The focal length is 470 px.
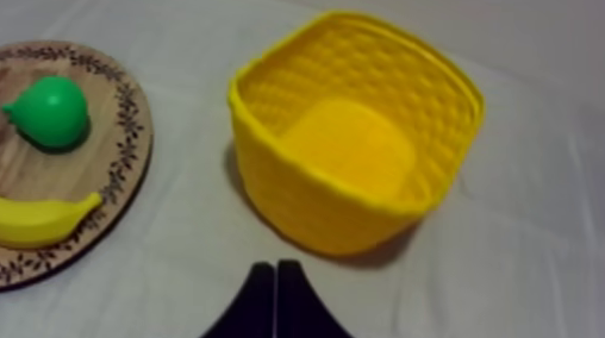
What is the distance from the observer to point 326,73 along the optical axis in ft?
1.534

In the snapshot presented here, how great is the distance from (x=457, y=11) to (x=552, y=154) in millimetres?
226

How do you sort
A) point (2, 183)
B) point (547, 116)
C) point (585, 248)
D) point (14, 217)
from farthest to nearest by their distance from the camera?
point (547, 116) → point (585, 248) → point (2, 183) → point (14, 217)

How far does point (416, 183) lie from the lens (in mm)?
414

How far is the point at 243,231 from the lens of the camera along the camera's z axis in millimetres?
381

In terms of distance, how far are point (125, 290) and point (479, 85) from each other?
0.495 metres

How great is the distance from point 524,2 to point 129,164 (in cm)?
52.4

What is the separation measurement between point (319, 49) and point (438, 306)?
0.872 feet

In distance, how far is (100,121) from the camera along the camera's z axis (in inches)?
15.98

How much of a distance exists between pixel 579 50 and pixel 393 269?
447mm

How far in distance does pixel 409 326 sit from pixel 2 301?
32.6 centimetres

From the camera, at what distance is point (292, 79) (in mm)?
427

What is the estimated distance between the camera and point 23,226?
0.296 m

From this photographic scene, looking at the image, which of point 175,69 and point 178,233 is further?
point 175,69

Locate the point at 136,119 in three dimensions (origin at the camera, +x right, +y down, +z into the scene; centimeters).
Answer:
(-15.4, -4.6, 40.9)

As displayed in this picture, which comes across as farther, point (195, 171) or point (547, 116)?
point (547, 116)

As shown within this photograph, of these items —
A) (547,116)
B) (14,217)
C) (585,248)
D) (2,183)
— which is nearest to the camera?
(14,217)

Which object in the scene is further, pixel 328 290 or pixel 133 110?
pixel 133 110

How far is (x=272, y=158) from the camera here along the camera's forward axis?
1.028ft

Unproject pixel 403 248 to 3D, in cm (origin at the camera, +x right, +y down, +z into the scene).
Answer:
(9.0, 7.1, 40.5)

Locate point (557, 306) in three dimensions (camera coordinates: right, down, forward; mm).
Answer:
(255, 137, 397)

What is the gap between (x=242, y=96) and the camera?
0.357m

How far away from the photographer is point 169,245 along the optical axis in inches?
14.09
